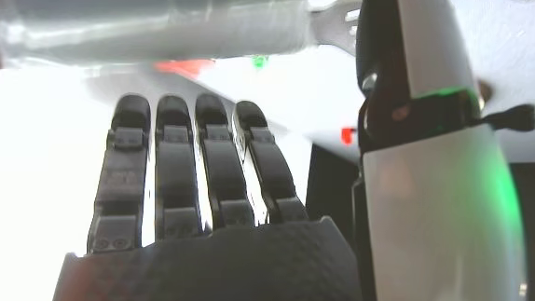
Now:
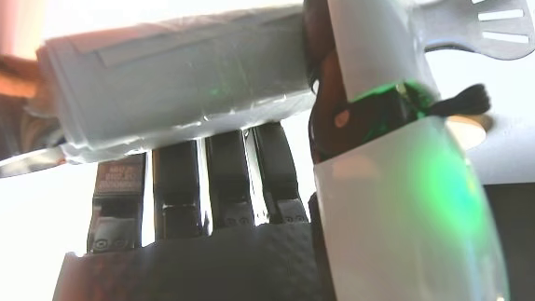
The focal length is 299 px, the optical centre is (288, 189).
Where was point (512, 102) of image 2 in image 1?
[514, 69]
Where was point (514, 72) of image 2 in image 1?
[522, 31]
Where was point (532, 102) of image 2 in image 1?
out of view
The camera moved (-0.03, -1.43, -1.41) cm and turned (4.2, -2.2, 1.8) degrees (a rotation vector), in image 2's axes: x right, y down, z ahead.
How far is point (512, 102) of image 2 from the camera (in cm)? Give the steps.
Same point in image 1: (514, 69)
Lens distortion: too large to triangulate
Depth ≈ 27.3 cm
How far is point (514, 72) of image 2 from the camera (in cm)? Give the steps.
Same point in image 1: (522, 31)
Lens distortion: too large to triangulate
Depth ≈ 22.2 cm
